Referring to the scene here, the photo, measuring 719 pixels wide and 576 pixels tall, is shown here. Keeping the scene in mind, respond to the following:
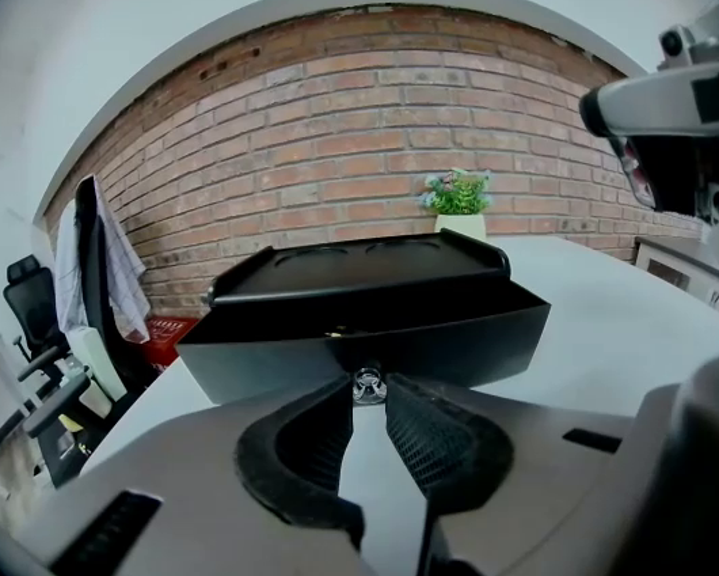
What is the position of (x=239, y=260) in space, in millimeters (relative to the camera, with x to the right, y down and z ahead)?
(-392, -87, 613)

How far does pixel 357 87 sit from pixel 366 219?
0.362 metres

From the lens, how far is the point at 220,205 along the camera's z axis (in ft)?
1.781

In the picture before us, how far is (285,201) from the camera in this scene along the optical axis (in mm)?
533

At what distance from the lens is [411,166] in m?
0.475

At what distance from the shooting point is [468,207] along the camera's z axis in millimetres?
427

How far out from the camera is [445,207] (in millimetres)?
441

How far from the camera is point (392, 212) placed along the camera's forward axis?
528 mm

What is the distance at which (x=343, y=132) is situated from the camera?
44.9 centimetres

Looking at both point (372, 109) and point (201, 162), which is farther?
point (201, 162)

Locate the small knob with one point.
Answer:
(368,383)

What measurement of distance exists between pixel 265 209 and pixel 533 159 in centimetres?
81.4

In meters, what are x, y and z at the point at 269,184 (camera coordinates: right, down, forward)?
(-0.258, -0.292, 0.514)

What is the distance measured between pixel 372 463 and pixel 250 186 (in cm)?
66.2

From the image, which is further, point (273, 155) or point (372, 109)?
point (273, 155)

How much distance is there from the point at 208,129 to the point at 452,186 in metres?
0.732

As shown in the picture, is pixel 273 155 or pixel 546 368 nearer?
pixel 546 368

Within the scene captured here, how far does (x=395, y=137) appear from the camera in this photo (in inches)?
17.61
